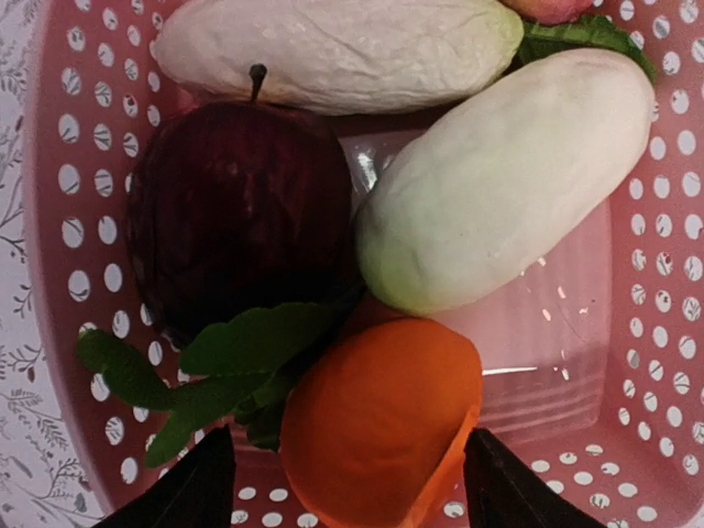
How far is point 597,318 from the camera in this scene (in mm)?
150

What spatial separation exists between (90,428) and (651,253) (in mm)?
204

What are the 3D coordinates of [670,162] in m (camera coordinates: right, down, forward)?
(0.119, -0.036, 0.100)

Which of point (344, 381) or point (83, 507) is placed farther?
point (83, 507)

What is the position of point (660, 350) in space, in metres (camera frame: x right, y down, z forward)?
(0.126, 0.037, 0.112)

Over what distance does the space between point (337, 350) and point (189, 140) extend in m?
0.069

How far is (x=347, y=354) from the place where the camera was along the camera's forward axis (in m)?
0.101

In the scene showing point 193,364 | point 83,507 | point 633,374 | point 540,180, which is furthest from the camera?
point 83,507

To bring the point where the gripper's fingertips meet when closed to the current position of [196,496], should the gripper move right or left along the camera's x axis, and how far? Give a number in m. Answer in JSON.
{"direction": "left", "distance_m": 0.034}

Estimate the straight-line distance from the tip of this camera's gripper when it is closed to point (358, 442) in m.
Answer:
0.006

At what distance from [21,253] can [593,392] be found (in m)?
0.319

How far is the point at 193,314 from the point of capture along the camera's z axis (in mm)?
91

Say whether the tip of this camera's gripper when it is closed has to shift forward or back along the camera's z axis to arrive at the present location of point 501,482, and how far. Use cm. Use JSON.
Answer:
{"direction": "back", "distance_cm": 2.5}

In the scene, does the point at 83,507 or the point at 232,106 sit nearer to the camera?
the point at 232,106

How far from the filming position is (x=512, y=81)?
4.07 inches

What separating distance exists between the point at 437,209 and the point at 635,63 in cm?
9.7

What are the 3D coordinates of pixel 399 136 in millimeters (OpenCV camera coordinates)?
(20, -49, 143)

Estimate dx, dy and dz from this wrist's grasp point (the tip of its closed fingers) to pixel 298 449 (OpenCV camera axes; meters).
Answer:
(-0.015, 0.002, 0.003)

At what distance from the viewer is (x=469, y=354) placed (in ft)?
0.345

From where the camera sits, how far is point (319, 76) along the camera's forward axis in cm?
10.0

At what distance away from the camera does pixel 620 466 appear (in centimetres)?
11.7

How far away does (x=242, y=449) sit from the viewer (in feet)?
0.522

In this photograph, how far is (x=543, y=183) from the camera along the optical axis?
3.76 inches

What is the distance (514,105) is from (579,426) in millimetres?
156

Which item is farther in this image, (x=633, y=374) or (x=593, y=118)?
(x=633, y=374)

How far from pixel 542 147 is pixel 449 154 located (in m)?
0.028

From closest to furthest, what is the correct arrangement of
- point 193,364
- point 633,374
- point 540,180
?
point 193,364 → point 540,180 → point 633,374
